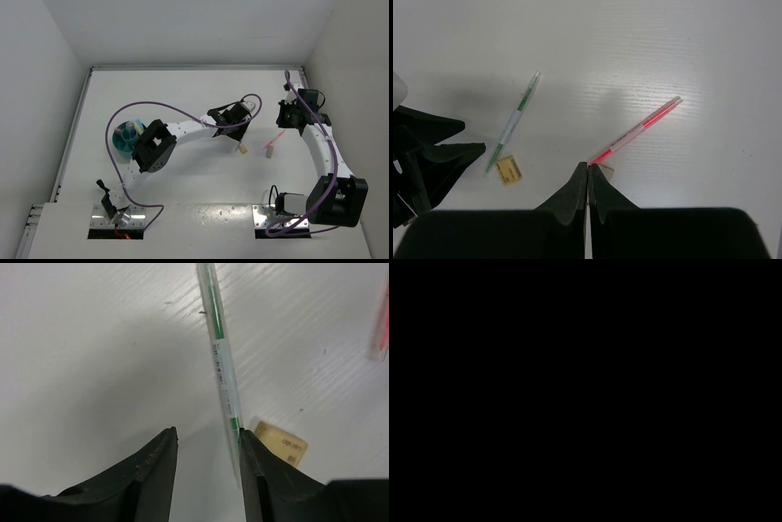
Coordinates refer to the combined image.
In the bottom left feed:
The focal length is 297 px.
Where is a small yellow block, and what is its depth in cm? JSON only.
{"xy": [281, 443], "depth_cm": 18.6}
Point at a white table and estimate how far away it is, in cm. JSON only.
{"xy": [81, 315], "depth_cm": 16.4}
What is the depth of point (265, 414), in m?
0.193
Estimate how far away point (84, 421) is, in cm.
17.6
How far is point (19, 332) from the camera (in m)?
0.161
